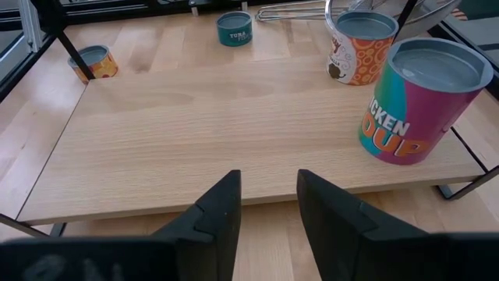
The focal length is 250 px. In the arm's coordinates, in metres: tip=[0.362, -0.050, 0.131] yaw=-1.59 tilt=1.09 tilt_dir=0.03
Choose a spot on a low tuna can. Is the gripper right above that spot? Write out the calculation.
Low tuna can: pixel (235, 20)
Where the gripper would land: (275, 275)
Error right in the image ~ -0.047 m
Error up in the image ~ 0.405 m
Image right, in the arm's axes = (cos(yaw), sin(yaw)) = (cos(-1.59), sin(-1.59)) = (-0.019, -1.000)
Image up, in the arm's axes = (-sin(yaw), cos(yaw)) = (1.000, -0.019)
Move = error right * image right + error up * image up = -0.047 * (-0.019, -1.000) + 0.405 * (1.000, -0.019) = (0.406, 0.039) m
Goal = tip + move = (0.362, -0.050) + (0.406, 0.039) = (0.768, -0.011) m
Distance to move = sqrt(0.406**2 + 0.039**2) = 0.408 m
Lined up (within 0.02 m)? 0.408 >= 0.02, so no
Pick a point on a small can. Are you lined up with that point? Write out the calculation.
Small can: pixel (96, 55)
Where the gripper would land: (275, 275)
Error right in the image ~ -0.270 m
Error up in the image ~ 0.318 m
Image right, in the arm's axes = (cos(yaw), sin(yaw)) = (cos(-1.59), sin(-1.59)) = (-0.019, -1.000)
Image up, in the arm's axes = (-sin(yaw), cos(yaw)) = (1.000, -0.019)
Move = error right * image right + error up * image up = -0.270 * (-0.019, -1.000) + 0.318 * (1.000, -0.019) = (0.323, 0.264) m
Goal = tip + move = (0.362, -0.050) + (0.323, 0.264) = (0.685, 0.214) m
Distance to move = sqrt(0.323**2 + 0.264**2) = 0.417 m
Lined up (within 0.02 m)? 0.417 >= 0.02, so no
